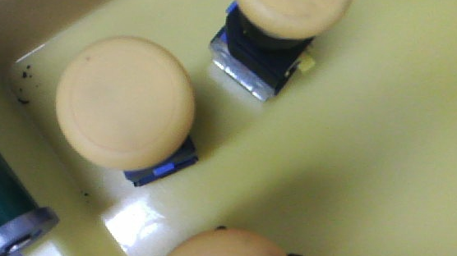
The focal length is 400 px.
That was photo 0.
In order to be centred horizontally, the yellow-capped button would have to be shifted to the right.
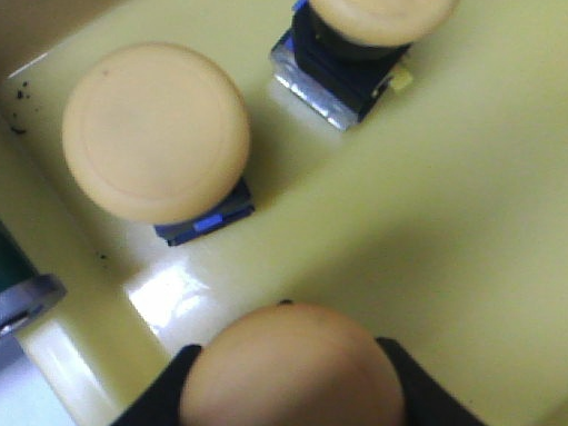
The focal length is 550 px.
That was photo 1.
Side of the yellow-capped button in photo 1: left.
